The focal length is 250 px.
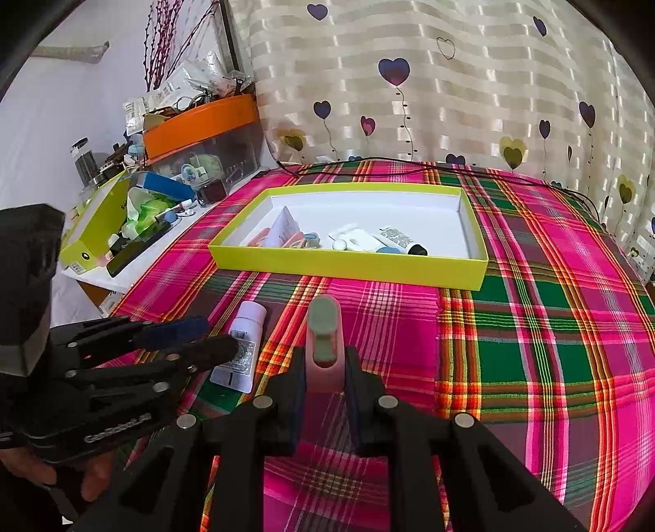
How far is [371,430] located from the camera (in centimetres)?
7.1

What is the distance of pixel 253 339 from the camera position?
18.3cm

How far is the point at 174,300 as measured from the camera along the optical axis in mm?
258

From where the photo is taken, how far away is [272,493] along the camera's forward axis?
0.11 m

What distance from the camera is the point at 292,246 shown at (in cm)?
25.9

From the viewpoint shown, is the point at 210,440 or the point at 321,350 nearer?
the point at 210,440

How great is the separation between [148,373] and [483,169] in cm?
59.5

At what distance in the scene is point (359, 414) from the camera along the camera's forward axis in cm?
7.6

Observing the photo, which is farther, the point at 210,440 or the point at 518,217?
the point at 518,217

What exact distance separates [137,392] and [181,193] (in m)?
0.56

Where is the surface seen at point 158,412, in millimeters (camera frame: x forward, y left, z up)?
(79, 70, -52)

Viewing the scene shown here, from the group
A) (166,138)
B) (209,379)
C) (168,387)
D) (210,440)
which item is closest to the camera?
(210,440)

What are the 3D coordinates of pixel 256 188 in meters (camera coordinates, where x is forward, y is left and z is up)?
(0.490, 0.145, 0.209)

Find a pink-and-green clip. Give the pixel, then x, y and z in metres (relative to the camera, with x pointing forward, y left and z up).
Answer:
(324, 336), at (0.118, 0.000, -0.023)

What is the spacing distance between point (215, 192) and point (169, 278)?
0.26 meters

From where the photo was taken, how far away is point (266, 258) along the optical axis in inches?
9.63

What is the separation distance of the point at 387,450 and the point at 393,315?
0.13m

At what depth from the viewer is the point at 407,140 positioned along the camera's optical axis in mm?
463
